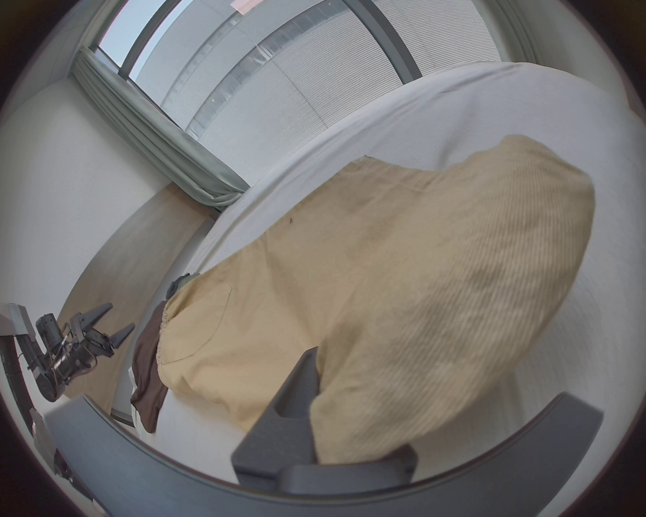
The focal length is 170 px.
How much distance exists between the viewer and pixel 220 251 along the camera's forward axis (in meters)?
0.48

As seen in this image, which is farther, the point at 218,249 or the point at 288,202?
the point at 218,249

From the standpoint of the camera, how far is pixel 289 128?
96.4cm

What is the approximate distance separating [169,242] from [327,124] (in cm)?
123.5

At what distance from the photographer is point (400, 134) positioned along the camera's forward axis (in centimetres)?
22.7

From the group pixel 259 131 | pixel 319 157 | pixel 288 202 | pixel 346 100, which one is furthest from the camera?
pixel 259 131

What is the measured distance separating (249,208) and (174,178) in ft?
3.23

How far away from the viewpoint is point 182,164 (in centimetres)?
89.4

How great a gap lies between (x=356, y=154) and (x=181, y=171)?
1.28 metres

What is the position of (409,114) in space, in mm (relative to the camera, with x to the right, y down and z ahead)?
(173, -286, 262)

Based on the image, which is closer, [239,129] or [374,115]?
[374,115]

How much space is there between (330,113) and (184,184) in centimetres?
109.4

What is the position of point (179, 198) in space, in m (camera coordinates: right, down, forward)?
(-1.021, -0.434, 0.985)

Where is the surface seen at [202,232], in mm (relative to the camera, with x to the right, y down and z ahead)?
(-884, -197, 1114)

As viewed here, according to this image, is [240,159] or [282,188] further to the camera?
[240,159]

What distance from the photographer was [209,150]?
3.306 feet

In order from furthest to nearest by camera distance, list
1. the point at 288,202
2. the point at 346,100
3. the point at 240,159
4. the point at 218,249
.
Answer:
the point at 240,159, the point at 346,100, the point at 218,249, the point at 288,202

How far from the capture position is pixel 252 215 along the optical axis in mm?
470

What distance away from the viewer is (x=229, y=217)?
79.7cm

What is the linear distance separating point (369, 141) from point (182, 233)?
47.08 inches

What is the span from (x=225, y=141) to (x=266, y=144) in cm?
30.1

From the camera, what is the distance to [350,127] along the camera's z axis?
48.1 centimetres

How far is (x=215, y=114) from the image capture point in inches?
33.00
